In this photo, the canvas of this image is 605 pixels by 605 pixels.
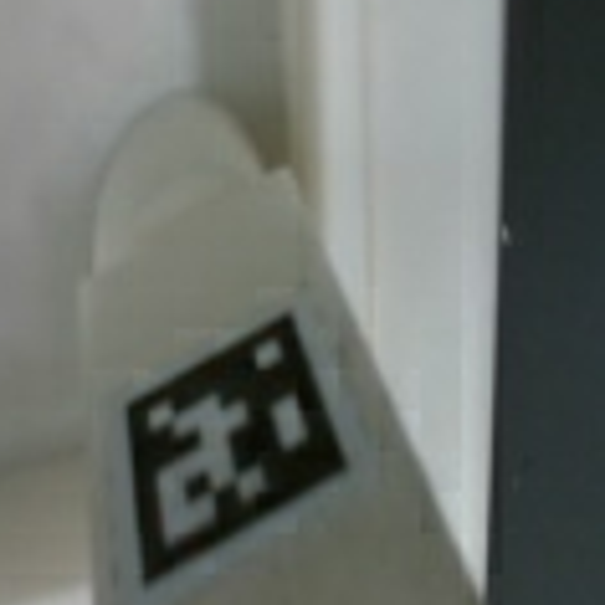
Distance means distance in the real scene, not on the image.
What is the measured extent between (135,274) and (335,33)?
34mm

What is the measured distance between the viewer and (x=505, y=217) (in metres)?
0.16

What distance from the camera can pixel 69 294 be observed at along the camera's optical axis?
0.457 feet

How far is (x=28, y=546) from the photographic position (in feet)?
0.43

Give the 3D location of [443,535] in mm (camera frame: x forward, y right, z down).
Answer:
(69, 12, 11)

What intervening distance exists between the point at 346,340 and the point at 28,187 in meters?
0.07

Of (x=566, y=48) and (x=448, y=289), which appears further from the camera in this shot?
(x=566, y=48)

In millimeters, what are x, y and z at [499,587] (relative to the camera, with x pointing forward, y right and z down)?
(183, 43, 35)

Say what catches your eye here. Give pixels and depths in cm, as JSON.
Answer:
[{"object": "leg", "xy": [269, 525], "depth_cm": 7.4}]

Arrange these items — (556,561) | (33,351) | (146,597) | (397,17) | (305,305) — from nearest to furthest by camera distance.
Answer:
1. (146,597)
2. (305,305)
3. (397,17)
4. (33,351)
5. (556,561)

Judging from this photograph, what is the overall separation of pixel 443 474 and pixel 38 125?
74 millimetres

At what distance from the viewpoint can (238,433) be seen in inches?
3.23

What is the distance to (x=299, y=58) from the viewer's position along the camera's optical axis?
12.7cm

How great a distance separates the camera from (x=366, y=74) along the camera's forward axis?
0.12 metres

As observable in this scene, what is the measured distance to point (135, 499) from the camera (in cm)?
8.0

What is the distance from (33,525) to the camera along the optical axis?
13.5 centimetres

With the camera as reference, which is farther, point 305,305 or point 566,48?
point 566,48
